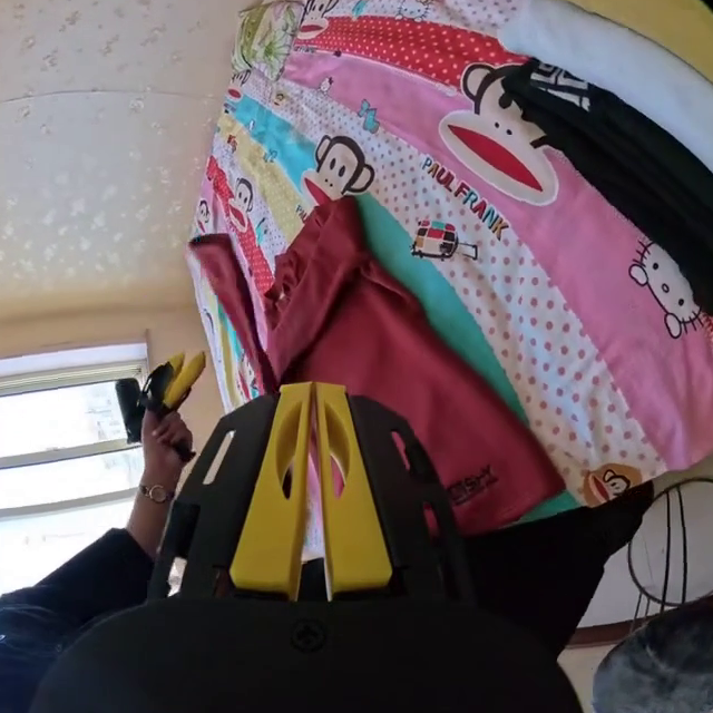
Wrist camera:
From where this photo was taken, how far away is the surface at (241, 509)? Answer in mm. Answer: The depth is 66 mm.
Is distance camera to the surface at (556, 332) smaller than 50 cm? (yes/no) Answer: Yes.
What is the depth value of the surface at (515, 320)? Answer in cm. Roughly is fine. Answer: 32 cm, roughly.
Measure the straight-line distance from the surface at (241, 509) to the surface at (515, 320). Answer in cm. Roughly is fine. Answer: Roughly 33 cm in a straight line.
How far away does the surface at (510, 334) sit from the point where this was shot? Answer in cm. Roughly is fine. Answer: It's 32 cm away.
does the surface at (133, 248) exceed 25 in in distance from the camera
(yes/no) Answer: Yes.
